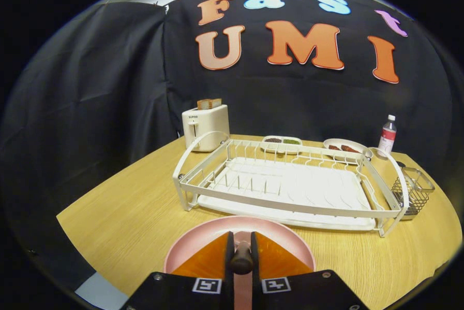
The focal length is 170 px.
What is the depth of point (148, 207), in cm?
31.8
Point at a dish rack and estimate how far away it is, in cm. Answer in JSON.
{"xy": [275, 181], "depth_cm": 38.1}
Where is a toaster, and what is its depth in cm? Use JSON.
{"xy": [202, 120], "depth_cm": 50.3}
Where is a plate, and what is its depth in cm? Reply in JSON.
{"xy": [280, 148], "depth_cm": 44.2}
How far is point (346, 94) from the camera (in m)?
0.58
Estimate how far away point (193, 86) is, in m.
0.81
